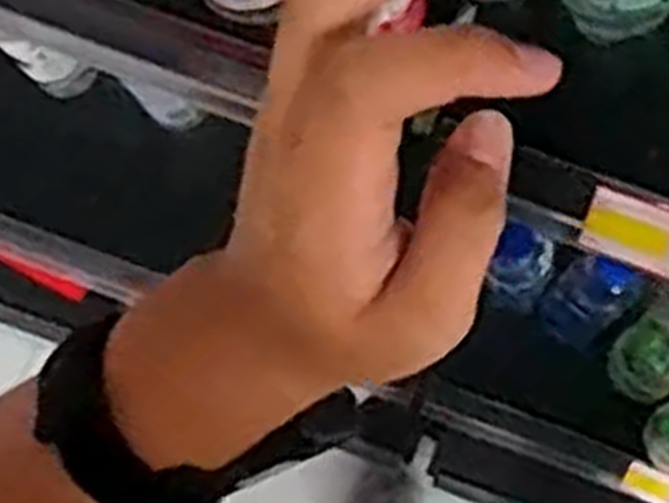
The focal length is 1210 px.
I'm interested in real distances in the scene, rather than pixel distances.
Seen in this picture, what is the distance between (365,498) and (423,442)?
0.325 feet

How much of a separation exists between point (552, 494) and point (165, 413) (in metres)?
1.170

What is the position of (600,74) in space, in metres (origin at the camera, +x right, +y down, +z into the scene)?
(0.141, -0.094, 0.629)

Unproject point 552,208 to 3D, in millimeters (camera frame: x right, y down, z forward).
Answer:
(117, -23, 644)

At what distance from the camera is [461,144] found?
297 millimetres

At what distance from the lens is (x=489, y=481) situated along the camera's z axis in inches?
58.22

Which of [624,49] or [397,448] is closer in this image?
[624,49]

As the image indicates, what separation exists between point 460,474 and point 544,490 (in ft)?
0.340

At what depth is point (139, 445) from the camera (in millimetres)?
367

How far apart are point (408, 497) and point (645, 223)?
93.9 centimetres

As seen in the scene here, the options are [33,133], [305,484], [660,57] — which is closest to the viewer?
[660,57]

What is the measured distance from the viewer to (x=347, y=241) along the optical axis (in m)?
0.288

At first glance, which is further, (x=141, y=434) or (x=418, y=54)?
(x=141, y=434)

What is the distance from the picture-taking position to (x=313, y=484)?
1.468 metres

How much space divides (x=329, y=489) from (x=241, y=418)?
1134 mm

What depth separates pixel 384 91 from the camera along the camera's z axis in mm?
257

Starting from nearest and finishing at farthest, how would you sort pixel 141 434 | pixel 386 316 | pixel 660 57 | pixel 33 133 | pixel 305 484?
pixel 386 316 < pixel 141 434 < pixel 660 57 < pixel 33 133 < pixel 305 484

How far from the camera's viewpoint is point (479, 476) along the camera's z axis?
1477 mm

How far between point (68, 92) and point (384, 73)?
1053 millimetres

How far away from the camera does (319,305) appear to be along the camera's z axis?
30.5 cm

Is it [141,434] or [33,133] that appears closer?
[141,434]

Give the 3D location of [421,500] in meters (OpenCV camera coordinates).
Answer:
(0.108, 0.304, 1.497)

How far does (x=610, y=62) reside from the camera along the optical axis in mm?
622
